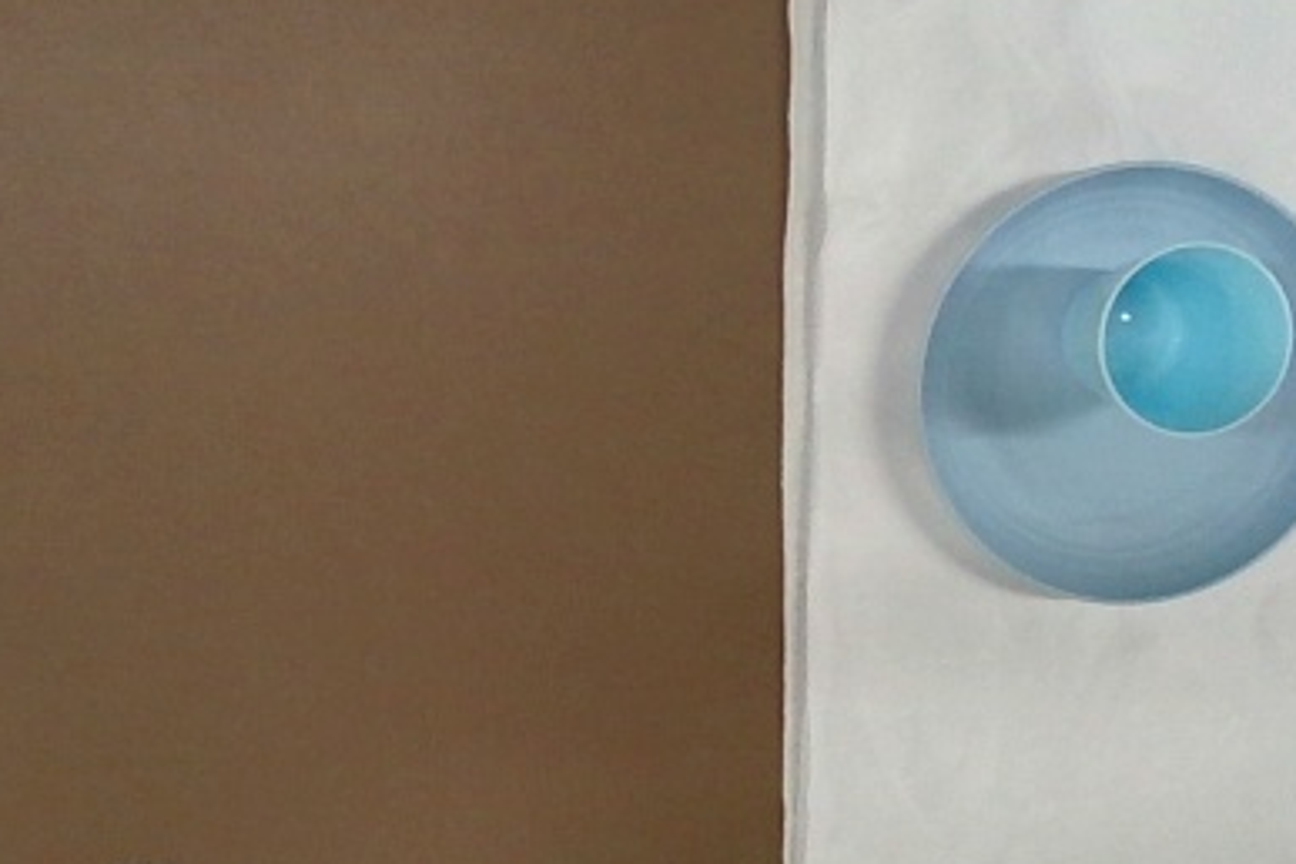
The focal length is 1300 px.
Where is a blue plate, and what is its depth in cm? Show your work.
Pixel: (1113, 510)
Opposite edges: (1138, 165), (1138, 601)
Span in pixels = 601 − 165 = 436 px
Physical span ≈ 20.0 cm
Depth = focal length × physical span / span in pixels = 1300 × 20.0 / 436 = 59.6 cm
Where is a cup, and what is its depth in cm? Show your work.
Pixel: (1180, 336)
Opposite edges: (1066, 338), (1290, 338)
Span in pixels = 1290 − 1066 = 224 px
Physical span ≈ 9.4 cm
Depth = focal length × physical span / span in pixels = 1300 × 9.4 / 224 = 54.6 cm
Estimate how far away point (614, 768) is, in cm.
62.8
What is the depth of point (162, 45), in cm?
57.2
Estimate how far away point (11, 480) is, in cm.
60.3
